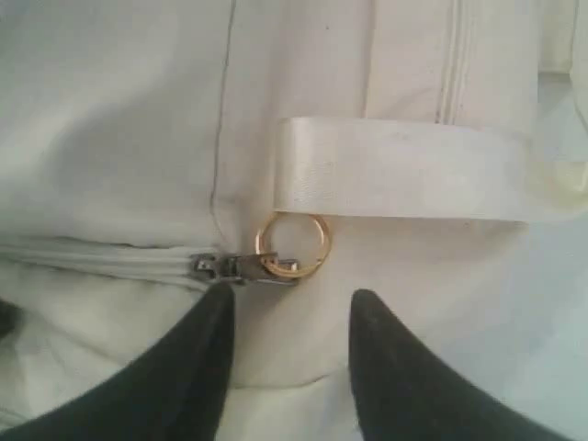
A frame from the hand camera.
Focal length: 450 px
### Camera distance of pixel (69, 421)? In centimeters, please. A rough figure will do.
The depth is 6 centimeters.

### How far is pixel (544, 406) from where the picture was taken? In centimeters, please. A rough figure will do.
23 centimeters from the camera.

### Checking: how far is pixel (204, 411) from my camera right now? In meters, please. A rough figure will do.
0.09 meters from the camera.

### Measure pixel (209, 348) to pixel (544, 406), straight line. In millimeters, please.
approx 220 millimeters

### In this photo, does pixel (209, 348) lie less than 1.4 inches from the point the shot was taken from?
No

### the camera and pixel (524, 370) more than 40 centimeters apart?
No

